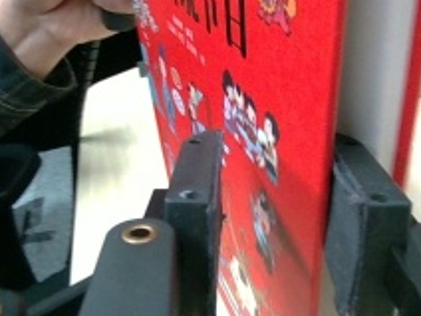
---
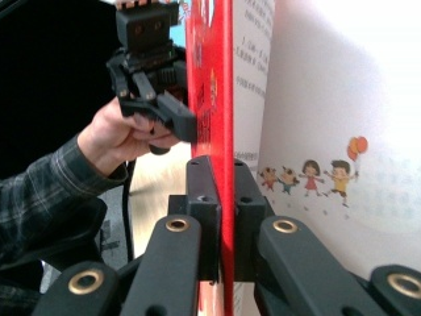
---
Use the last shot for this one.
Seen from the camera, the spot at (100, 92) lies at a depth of 1123 millimeters.
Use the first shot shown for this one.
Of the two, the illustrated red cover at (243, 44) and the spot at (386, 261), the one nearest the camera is the spot at (386, 261).
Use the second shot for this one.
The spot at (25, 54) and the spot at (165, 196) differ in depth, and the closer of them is the spot at (165, 196).
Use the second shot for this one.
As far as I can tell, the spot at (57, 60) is 1004 millimeters from the camera.
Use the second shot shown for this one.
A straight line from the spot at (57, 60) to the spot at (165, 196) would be 892 millimeters long.
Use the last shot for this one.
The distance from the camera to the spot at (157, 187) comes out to 420 millimeters.
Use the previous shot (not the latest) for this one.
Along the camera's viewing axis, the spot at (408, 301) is 69 millimeters out.
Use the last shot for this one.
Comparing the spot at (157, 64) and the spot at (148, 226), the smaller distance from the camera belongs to the spot at (157, 64).
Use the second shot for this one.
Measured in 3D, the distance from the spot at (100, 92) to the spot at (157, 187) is 851 millimeters.
